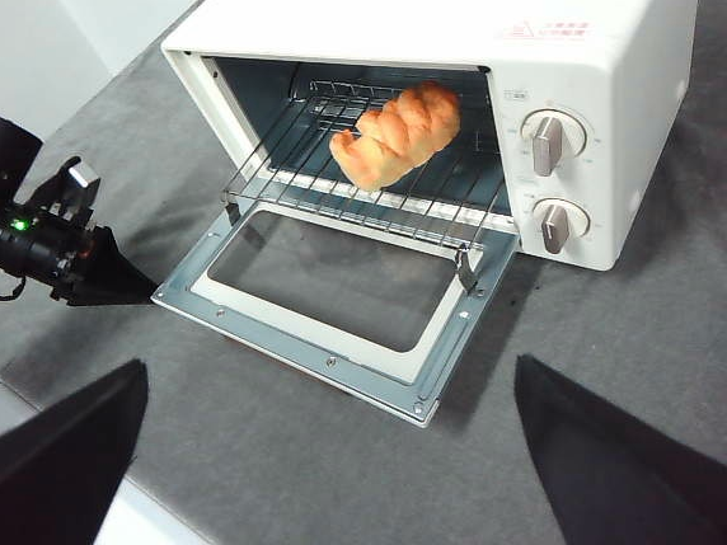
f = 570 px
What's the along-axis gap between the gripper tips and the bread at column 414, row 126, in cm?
33.7 cm forward.
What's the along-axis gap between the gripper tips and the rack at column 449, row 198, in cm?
37.9 cm forward.
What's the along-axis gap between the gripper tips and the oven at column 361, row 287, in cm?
35.3 cm forward.
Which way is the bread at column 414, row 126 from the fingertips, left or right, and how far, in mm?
Something like 65 mm right.
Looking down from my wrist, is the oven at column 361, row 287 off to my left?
No.
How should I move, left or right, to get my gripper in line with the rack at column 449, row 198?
Looks like right.
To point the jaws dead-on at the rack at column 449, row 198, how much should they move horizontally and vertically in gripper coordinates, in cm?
It's 10.5 cm right and 7.8 cm down in the gripper's frame.
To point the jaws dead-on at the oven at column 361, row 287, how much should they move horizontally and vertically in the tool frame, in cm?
To line the gripper up with the oven at column 361, row 287 in its own frame, it should move 2.7 cm right and 15.3 cm down.
